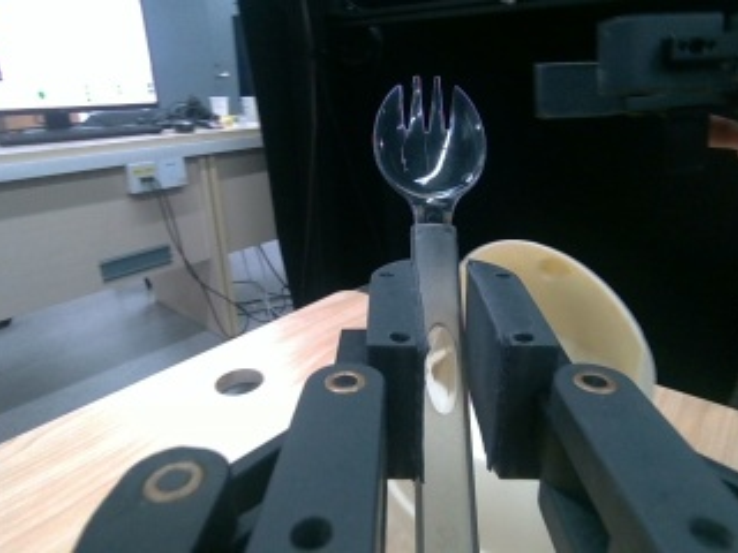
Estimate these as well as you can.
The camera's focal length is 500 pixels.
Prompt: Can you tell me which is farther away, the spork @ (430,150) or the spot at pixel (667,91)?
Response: It's the spot at pixel (667,91).

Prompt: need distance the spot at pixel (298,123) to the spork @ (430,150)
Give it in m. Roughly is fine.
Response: Just about 1.41 meters.

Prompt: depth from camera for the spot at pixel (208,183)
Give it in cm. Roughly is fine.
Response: The camera is 162 centimeters from the spot at pixel (208,183).

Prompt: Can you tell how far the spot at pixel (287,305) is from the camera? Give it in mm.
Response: About 1965 millimeters.

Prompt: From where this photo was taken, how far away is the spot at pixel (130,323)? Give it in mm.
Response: I'd estimate 1934 millimeters.

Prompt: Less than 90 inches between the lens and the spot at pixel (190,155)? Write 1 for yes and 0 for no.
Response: 1

